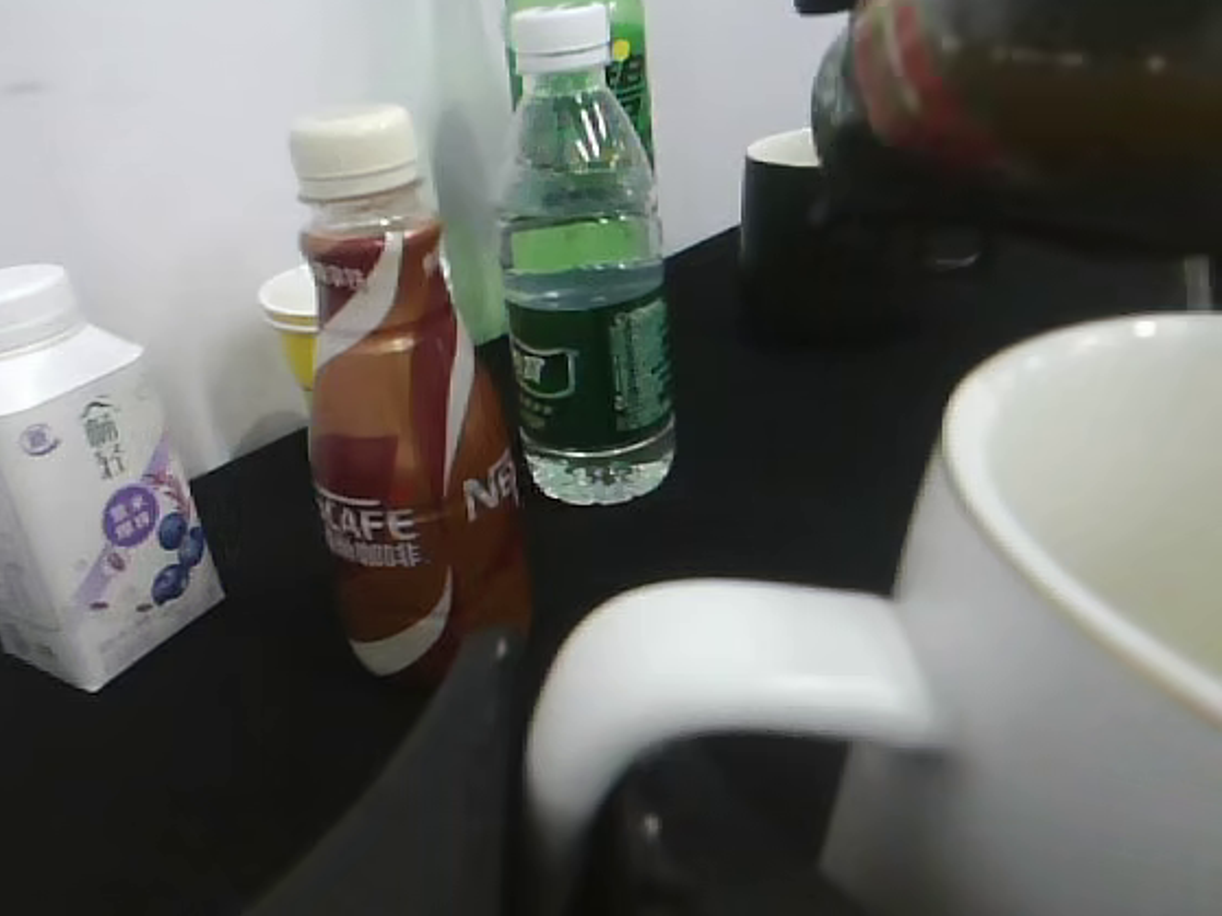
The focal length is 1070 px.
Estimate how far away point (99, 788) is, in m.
0.291
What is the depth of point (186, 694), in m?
0.323
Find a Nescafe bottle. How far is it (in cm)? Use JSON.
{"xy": [405, 418], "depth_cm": 28.0}
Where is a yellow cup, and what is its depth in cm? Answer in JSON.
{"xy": [287, 311], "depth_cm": 39.0}
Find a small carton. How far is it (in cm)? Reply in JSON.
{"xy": [62, 473], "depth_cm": 31.4}
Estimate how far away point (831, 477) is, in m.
0.390
